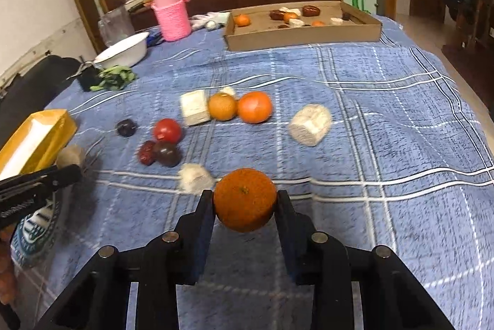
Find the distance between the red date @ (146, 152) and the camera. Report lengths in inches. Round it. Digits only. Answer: 8
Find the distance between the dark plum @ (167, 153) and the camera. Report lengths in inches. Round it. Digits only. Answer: 8
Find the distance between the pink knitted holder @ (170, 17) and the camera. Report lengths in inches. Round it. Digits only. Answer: 18
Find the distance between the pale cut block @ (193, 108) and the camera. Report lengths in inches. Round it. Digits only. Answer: 9
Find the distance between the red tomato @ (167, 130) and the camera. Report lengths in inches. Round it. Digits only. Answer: 8
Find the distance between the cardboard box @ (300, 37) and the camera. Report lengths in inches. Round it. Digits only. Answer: 13
